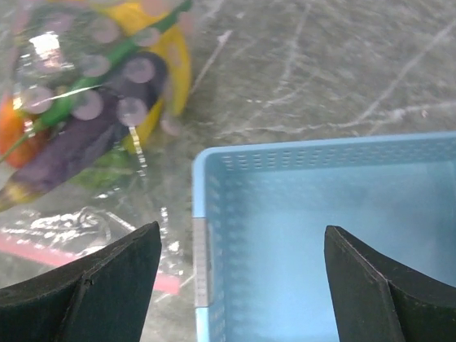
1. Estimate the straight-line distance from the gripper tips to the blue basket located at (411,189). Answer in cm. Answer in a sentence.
Right now, the blue basket located at (411,189) is 30.9 centimeters from the gripper tips.
